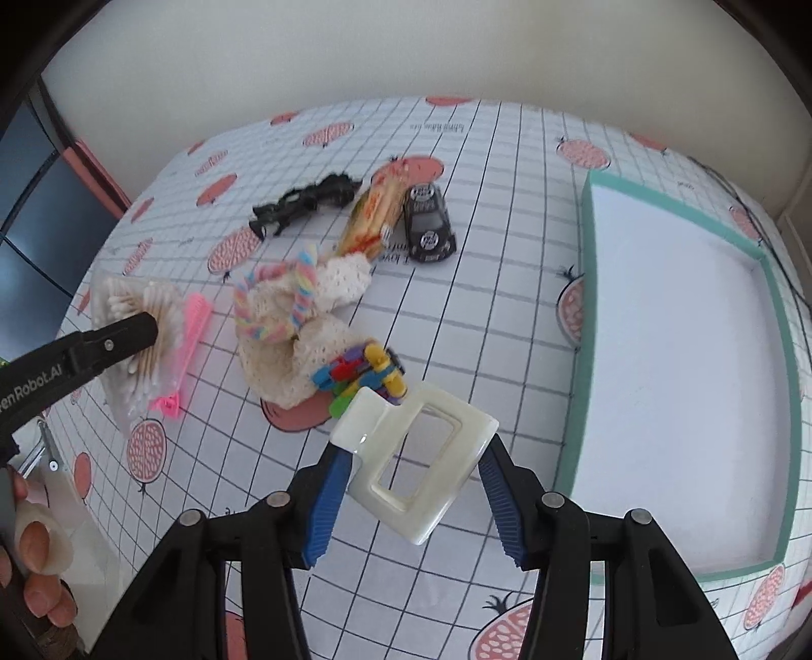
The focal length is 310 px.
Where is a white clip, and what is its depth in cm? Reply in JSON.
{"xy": [373, 427], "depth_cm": 10.9}
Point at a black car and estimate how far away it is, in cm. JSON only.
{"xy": [432, 241], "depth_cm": 20.0}
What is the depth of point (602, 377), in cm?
15.8
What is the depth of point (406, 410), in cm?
11.0
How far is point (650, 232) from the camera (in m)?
0.188
